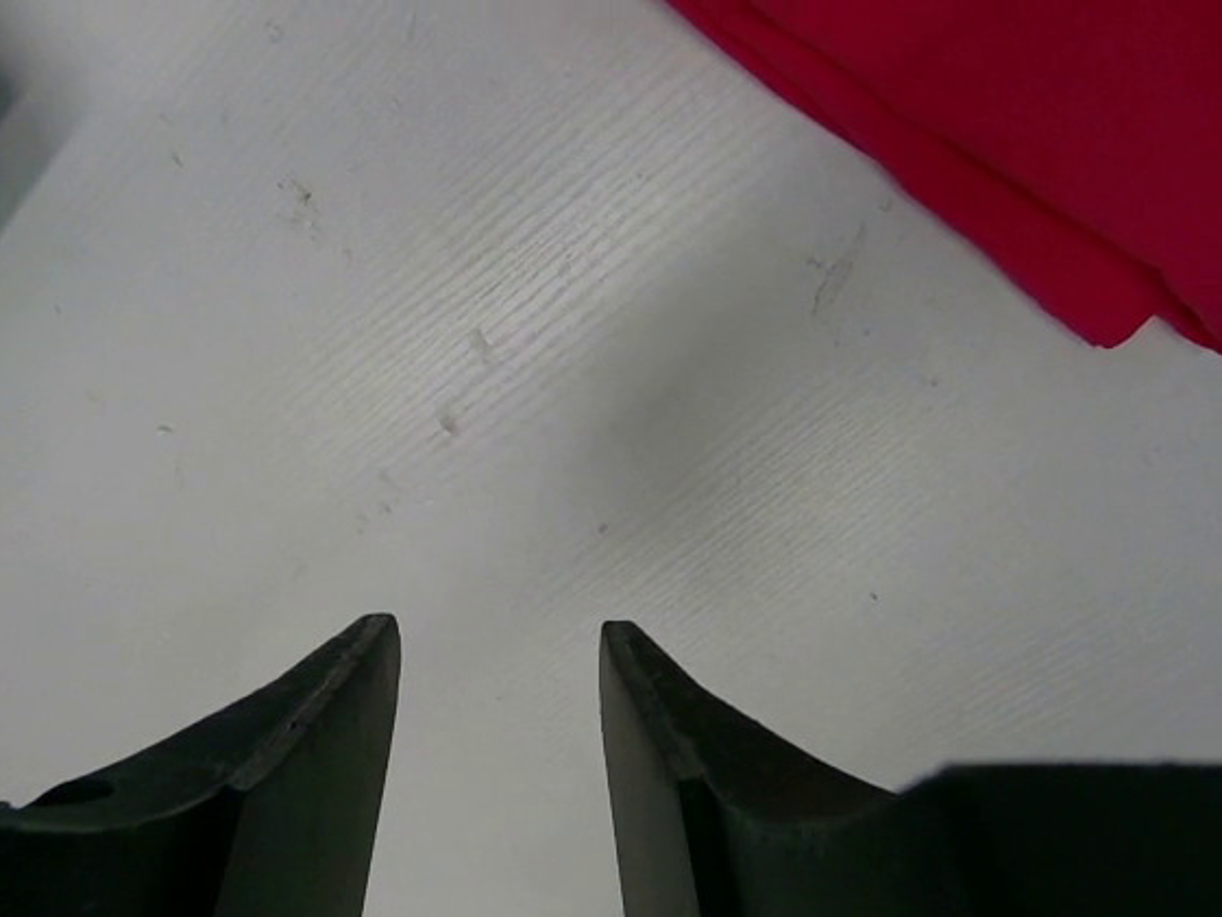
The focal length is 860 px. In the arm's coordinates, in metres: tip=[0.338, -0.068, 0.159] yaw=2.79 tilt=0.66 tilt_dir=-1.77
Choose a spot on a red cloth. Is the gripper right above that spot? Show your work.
Red cloth: pixel (1064, 129)
Where the gripper would land: (563, 490)
Error right in the image ≈ 0.130 m
Error up in the image ≈ 0.104 m
Image right, in the arm's axes = (cos(yaw), sin(yaw)) = (cos(2.79), sin(2.79)) = (-0.939, 0.344)
Image up, in the arm's axes = (-sin(yaw), cos(yaw)) = (-0.344, -0.939)
Move = error right * image right + error up * image up = 0.130 * (-0.939, 0.344) + 0.104 * (-0.344, -0.939) = (-0.158, -0.053) m
New position = tip + move = (0.338, -0.068) + (-0.158, -0.053) = (0.180, -0.121) m
Distance to move = sqrt((-0.158)^2 + (-0.053)^2) = 0.167 m
Lined up (within 0.02 m)? 0.167 >= 0.02, so no
